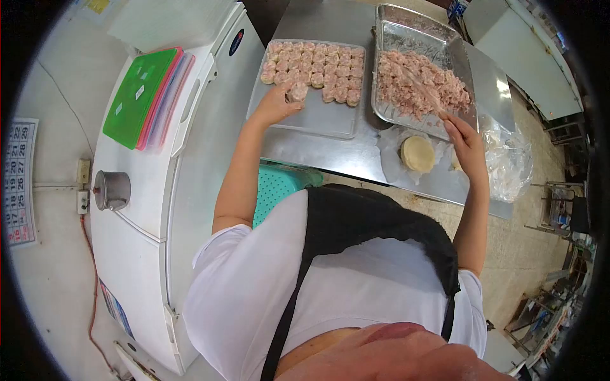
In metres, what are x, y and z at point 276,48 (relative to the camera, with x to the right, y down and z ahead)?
(-0.086, -0.440, 0.475)

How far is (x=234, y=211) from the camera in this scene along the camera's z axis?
0.352 m

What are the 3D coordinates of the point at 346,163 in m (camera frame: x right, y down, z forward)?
(0.112, -0.076, 0.505)

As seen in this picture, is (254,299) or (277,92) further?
(277,92)

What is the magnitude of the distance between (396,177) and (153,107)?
669mm

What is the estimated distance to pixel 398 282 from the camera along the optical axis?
17.7 centimetres

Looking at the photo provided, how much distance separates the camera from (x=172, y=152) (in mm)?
425

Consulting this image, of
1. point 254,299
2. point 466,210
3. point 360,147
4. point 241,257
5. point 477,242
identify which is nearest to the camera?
point 254,299

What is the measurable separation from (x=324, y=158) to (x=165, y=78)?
494 millimetres

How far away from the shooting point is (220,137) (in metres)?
0.627

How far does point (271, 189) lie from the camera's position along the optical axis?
0.778 meters

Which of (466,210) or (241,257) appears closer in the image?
(241,257)

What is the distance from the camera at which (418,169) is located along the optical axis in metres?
0.438

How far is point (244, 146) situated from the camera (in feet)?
1.150

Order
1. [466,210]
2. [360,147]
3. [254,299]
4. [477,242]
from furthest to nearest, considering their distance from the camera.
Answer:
[360,147]
[466,210]
[477,242]
[254,299]

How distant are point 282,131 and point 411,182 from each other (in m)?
0.380

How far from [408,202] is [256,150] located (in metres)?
1.248

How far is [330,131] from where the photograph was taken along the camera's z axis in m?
0.502

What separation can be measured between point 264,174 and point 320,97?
15.87 inches

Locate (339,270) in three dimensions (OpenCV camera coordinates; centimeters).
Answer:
(3.6, 8.0, 18.7)

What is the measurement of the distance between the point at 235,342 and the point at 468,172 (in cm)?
40.6

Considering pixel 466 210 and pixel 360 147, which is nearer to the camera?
pixel 466 210

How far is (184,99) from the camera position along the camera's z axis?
16.45 inches
